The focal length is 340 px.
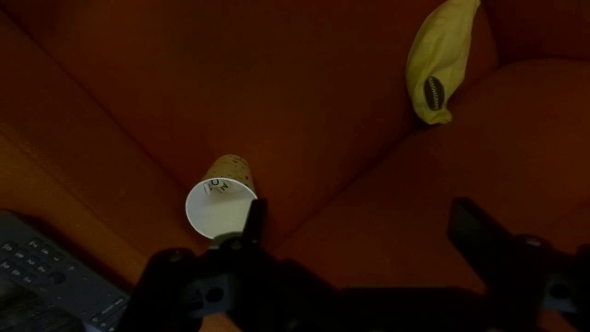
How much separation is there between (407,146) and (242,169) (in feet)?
0.885

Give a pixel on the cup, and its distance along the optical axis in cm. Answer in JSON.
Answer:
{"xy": [214, 213], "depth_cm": 42.1}

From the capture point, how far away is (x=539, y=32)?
19.44 inches

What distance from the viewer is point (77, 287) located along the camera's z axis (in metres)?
0.286

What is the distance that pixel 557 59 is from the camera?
1.627ft

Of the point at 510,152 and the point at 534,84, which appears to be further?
the point at 534,84

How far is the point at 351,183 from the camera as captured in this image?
0.569m

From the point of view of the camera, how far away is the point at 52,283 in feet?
0.905

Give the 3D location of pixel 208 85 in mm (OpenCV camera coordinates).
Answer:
(-122, -114, 465)

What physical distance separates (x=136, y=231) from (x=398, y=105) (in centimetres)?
41.3

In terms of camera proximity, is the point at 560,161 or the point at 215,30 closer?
the point at 560,161

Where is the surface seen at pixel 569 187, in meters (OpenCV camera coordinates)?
(0.293, 0.021, 0.365)

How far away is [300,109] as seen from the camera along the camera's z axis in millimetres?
503

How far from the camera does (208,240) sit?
448mm

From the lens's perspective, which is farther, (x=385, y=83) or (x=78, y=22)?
(x=385, y=83)

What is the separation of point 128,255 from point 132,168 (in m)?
0.127

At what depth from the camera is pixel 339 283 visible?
0.434 metres

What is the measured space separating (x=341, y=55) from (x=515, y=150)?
0.856 ft
